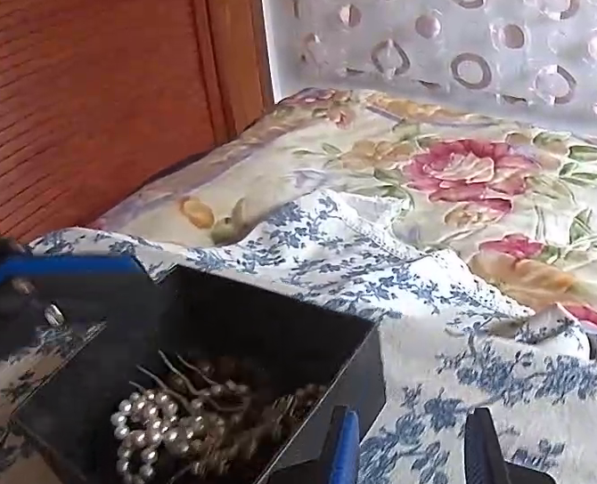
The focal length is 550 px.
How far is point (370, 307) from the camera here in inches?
26.79

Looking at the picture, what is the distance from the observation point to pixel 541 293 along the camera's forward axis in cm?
72.0

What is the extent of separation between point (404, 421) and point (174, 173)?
105.9cm

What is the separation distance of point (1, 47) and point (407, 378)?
3.161 ft

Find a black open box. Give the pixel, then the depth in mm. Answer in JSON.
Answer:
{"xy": [255, 332], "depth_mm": 282}

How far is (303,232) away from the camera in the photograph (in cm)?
89.1

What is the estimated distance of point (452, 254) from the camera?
2.597 feet

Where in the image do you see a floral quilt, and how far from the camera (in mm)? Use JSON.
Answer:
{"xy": [549, 207], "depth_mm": 935}

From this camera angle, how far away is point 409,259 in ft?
2.729

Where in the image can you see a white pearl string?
[148, 425]

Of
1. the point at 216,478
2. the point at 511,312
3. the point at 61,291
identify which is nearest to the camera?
the point at 61,291

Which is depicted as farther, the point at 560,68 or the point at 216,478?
the point at 560,68

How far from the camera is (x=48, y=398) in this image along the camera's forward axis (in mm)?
240

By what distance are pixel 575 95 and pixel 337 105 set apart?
987 millimetres

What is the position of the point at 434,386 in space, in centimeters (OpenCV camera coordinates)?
(6.9, 7.5, 27.0)

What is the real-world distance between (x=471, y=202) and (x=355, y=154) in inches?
13.29

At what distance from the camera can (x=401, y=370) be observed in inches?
11.17

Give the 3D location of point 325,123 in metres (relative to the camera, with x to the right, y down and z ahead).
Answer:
(0.060, -0.290, 1.324)

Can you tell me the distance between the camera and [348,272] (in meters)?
0.800

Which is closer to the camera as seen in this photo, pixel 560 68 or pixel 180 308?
pixel 180 308
